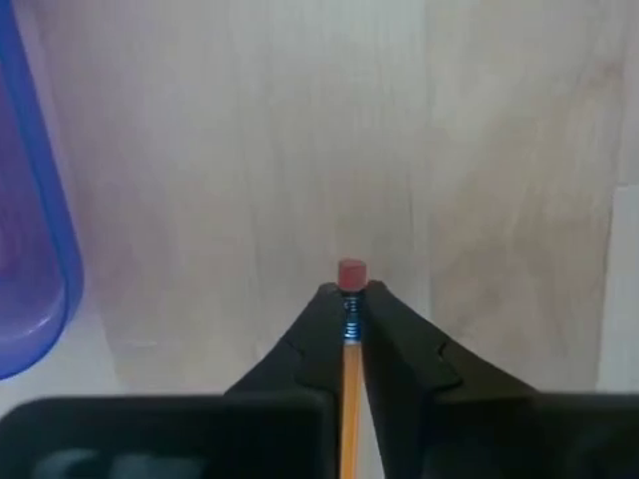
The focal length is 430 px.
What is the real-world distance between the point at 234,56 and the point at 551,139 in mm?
81

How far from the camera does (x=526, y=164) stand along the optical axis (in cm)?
11.0

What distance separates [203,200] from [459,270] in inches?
2.78

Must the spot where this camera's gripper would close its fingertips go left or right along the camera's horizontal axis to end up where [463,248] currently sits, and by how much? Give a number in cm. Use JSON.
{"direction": "right", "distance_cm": 3.1}

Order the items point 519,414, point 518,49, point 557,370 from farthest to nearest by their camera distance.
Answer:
point 557,370, point 518,49, point 519,414

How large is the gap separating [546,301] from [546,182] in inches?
1.28

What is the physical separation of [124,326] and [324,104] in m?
0.081

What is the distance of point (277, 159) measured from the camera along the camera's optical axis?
0.109 metres

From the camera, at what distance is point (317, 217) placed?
0.370 ft

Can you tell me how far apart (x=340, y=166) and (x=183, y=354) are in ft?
0.226

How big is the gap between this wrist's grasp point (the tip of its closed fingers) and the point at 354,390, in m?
0.027

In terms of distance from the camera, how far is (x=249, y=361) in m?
0.122

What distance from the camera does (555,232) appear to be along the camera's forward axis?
0.374 ft

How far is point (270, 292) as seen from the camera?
0.385 ft

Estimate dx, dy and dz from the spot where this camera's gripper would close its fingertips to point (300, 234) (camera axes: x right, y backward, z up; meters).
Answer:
(-0.012, -0.004, 0.020)

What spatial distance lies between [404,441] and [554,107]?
87 mm

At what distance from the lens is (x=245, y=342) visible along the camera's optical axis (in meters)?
0.121

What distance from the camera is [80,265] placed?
0.114 m

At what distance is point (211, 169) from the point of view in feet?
0.360

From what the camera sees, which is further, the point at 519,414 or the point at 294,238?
the point at 294,238

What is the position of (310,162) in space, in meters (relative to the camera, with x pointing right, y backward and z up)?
(-0.002, -0.109, 0.019)

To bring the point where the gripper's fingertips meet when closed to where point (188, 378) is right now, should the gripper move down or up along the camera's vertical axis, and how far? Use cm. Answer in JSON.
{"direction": "down", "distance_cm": 2.2}

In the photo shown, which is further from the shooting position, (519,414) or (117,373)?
(117,373)

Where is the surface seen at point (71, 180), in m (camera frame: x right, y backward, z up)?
(-0.065, -0.110, 0.015)

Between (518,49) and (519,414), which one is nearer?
(519,414)

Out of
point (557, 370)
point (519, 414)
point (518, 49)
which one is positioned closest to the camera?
point (519, 414)

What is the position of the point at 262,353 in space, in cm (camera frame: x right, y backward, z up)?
(-1.6, -12.1, -3.2)
